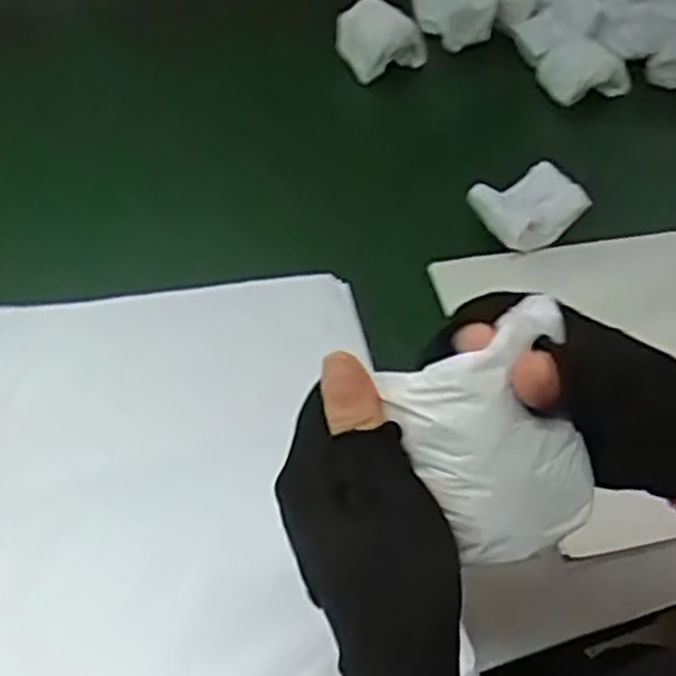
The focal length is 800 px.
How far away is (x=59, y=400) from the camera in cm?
67.4

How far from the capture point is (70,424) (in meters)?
0.665

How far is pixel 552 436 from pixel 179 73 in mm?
1262

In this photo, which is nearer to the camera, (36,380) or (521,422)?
(521,422)

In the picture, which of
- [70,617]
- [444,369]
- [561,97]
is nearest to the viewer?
[444,369]

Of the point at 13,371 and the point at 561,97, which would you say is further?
the point at 561,97

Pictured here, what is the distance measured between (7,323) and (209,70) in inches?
30.59

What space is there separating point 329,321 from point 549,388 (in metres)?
0.460

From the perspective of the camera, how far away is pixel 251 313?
2.338ft

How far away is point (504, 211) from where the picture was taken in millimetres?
811

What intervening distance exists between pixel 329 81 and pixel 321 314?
1.683 feet

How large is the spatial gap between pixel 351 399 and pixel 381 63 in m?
0.843

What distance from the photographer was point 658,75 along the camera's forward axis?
96.6cm

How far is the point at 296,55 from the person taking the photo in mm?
1152

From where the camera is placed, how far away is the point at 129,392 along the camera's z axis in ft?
2.267

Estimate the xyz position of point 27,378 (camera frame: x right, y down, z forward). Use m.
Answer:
(-0.262, 0.034, 0.678)

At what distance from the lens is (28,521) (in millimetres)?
615

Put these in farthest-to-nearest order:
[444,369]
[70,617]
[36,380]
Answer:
[36,380]
[70,617]
[444,369]

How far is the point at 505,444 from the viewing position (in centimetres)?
28.2

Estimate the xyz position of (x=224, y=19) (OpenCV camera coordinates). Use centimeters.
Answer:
(-17.7, -49.4, 124.9)

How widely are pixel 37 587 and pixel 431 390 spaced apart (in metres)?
0.421

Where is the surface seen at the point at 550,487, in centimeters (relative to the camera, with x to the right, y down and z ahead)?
(7.8, 5.5, 29.3)

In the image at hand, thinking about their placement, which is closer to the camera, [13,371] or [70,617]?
[70,617]
